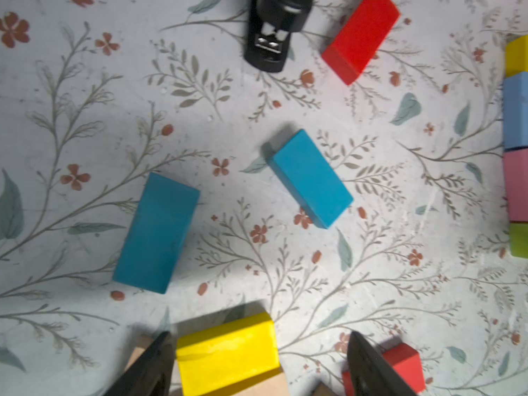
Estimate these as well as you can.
Query: Could you estimate how far the yellow block @ [228, 353] is from the fingertips of the gripper?
Result: approximately 6 centimetres
Query: What side-to-side motion aligns the claw with the lime green block @ [527, 236]?
Result: right by 24 centimetres
Query: Could you work out how far sideways the hand has to go to line up with the pink block @ [525, 161]?
Result: right by 23 centimetres
Query: The light blue block @ [158, 231]: lateral and vertical shift needed to align the TCP?
Result: left by 6 centimetres and up by 2 centimetres
Query: Report the distance the light blue block @ [158, 231] lies ahead of the fingertips along the gripper's heading.
Result: approximately 5 centimetres
Query: distance from camera to the pink block @ [525, 161]?
Result: approximately 21 centimetres
